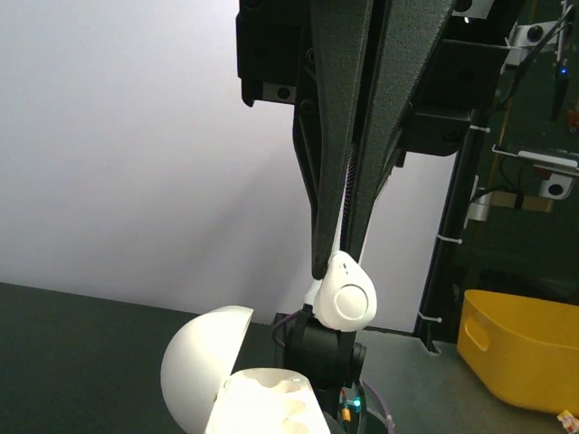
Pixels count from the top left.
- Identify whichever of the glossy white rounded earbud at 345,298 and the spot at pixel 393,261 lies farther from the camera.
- the spot at pixel 393,261
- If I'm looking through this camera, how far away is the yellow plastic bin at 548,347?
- 21.9in
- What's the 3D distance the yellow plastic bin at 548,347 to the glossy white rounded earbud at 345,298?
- 23.1in
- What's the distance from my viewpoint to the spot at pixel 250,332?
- 27.5in
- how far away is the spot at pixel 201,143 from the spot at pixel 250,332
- 13.8in
